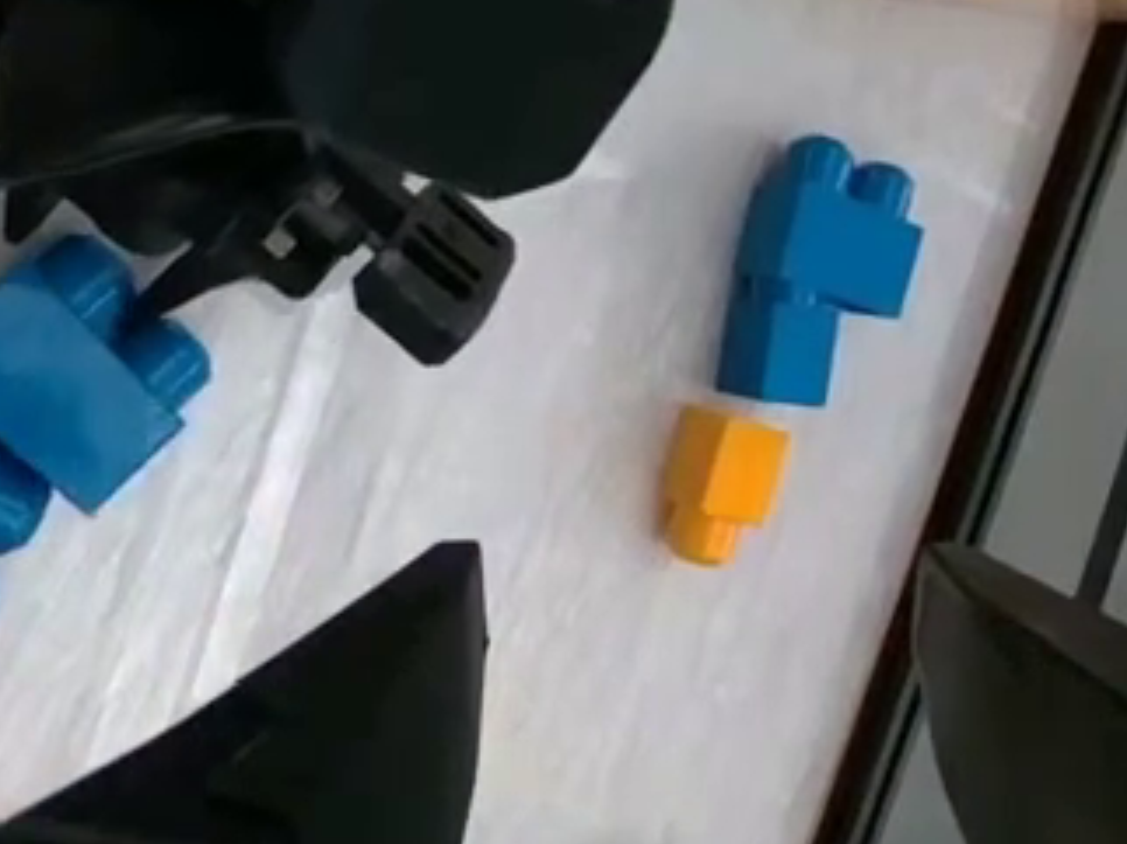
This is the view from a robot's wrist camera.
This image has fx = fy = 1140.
The estimated width of the orange block at [722, 467] is four centimetres.
